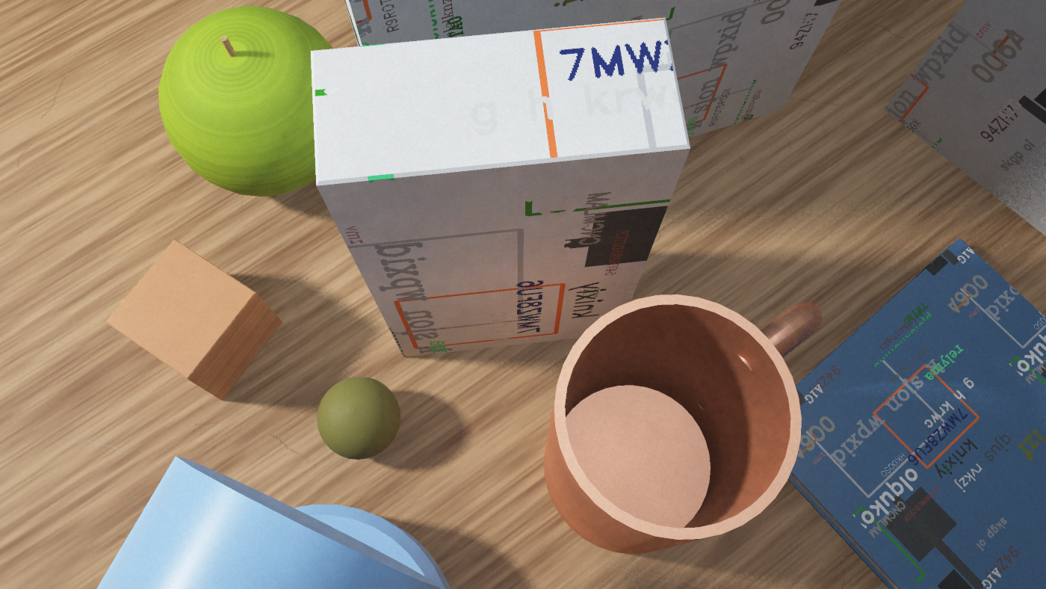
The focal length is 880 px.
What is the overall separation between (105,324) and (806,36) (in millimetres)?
310

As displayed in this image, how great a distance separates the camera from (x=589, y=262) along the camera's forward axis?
0.283 m

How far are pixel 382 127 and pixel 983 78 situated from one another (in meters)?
0.259

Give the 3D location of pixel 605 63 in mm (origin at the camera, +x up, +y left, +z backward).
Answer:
(57, -21, -220)

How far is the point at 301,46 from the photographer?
1.118 feet

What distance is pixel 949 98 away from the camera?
370 mm

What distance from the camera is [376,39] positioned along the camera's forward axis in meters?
0.259

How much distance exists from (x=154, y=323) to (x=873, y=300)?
0.957 ft

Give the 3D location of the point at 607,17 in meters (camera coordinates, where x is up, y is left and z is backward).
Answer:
(0.090, -0.027, -0.288)

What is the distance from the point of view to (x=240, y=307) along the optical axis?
0.332m

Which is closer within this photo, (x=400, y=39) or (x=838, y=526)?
(x=400, y=39)

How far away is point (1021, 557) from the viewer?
0.333 metres

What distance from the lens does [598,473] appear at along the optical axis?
0.349 meters

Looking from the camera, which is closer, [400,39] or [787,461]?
[787,461]

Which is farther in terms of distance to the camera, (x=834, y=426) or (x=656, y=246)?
(x=656, y=246)

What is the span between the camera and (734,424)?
30.7 centimetres

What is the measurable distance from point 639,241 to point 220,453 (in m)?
0.196

